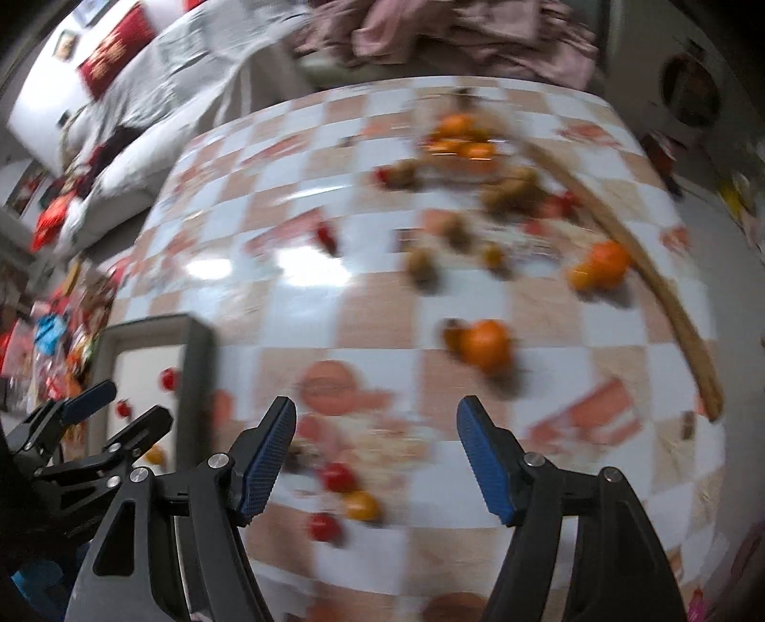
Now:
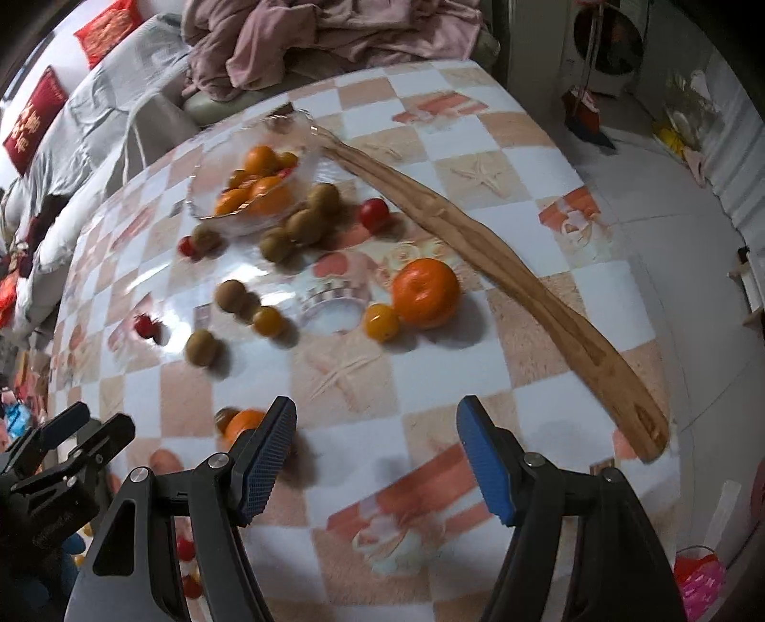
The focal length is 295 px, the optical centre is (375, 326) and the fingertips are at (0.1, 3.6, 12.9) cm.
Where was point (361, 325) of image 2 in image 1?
[560, 277]
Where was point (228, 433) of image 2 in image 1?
[464, 339]
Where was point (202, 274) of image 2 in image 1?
[402, 203]
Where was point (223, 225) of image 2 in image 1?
[431, 167]
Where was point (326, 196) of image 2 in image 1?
[534, 176]
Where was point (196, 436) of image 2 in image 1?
[392, 348]
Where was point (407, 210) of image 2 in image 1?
[589, 207]
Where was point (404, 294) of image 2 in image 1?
[603, 263]
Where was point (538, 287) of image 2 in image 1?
[663, 282]
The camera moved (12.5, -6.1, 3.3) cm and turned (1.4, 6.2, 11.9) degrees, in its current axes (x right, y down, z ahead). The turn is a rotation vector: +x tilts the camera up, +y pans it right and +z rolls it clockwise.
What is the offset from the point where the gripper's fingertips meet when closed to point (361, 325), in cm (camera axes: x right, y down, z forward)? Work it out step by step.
Match in image 1: (560, 277)
Lens distortion: too large to triangulate
Depth by eye ~ 18.4 cm
Right of the camera = (x - centre x) * depth / focal length = (361 - 375) * 18.4 / 295 = -0.9 cm
Down from the camera = (y - centre y) * depth / focal length = (325 - 326) * 18.4 / 295 = -0.1 cm
From the fingertips = (right, down, depth) - fingertips = (-0.9, -0.1, 18.4) - (0.1, 3.6, 12.9) = (-1.0, -3.7, 5.5) cm
Between the fingers? no
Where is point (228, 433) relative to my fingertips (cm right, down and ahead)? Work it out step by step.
Match in image 1: (464, 339)
Lens distortion: too large to triangulate
Depth by eye ~ 14.4 cm
Right of the camera ~ -8.3 cm
Down from the camera ~ 6.1 cm
From the fingertips = (right, down, depth) - fingertips = (-8.3, 6.1, 14.4) - (0.1, 3.6, 12.9) = (-8.4, 2.5, 1.5) cm
Between the fingers? no
